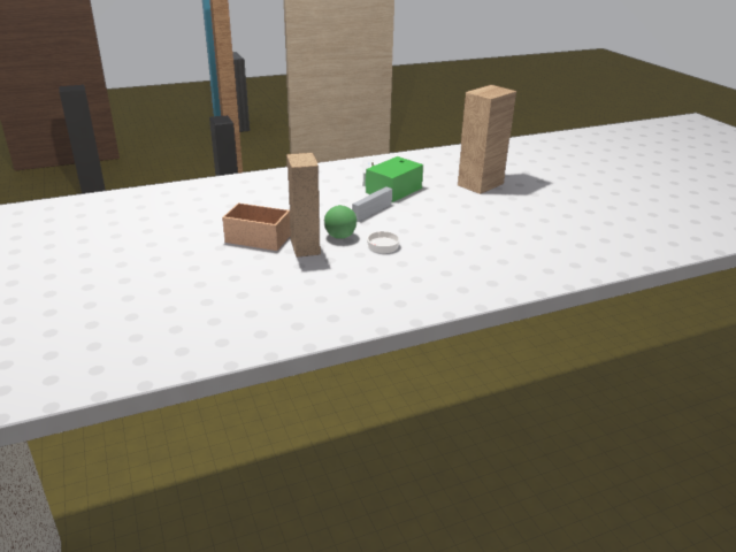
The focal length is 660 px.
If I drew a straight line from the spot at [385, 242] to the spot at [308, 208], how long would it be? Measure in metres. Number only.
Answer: 0.154
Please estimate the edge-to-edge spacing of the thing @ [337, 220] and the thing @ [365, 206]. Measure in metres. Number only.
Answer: 0.035
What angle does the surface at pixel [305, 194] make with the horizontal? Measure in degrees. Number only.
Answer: 90
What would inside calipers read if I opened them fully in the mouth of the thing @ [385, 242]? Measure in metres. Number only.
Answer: 0.051
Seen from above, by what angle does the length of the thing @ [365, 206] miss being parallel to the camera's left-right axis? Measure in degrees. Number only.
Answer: 51
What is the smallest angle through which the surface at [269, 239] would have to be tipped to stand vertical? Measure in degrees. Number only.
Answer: 0
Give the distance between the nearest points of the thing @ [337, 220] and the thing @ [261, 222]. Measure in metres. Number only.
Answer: 0.056
